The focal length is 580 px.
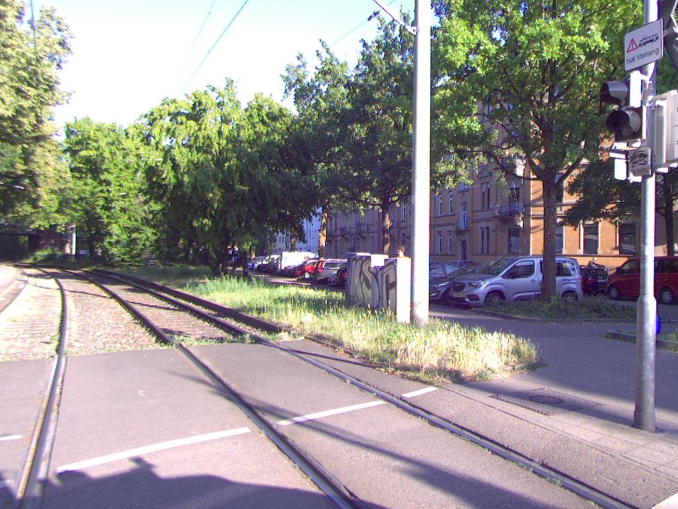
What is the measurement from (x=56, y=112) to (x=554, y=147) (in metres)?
37.5

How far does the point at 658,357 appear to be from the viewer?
27.5 feet

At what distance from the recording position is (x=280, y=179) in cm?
2792

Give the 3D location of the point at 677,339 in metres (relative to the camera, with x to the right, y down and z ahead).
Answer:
(5.83, 1.41, 9.54)

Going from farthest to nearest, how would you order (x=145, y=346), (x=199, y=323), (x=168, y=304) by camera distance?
(x=168, y=304) → (x=199, y=323) → (x=145, y=346)

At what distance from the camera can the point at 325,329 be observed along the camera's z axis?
10164mm

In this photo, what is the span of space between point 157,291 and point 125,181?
30164 millimetres

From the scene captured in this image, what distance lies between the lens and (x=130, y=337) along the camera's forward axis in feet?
37.9

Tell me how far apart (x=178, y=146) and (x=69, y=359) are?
2049 cm

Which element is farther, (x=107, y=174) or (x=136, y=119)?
(x=107, y=174)

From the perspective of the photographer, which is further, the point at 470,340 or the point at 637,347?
the point at 637,347

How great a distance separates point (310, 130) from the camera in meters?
27.8

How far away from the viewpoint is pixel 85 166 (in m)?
51.3

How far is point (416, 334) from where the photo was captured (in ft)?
27.9

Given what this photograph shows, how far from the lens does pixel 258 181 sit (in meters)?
27.2

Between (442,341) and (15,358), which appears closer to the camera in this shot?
(442,341)

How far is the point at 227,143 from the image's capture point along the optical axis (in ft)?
95.9

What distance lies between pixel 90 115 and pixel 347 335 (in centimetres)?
4976

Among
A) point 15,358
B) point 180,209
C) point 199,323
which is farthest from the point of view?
point 180,209

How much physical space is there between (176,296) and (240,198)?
21.1 ft

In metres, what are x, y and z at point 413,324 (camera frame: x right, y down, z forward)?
(1.26, 1.14, 9.70)

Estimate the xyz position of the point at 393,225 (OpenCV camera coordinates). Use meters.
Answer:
(6.67, -3.29, 68.85)

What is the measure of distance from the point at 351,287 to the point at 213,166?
49.6ft
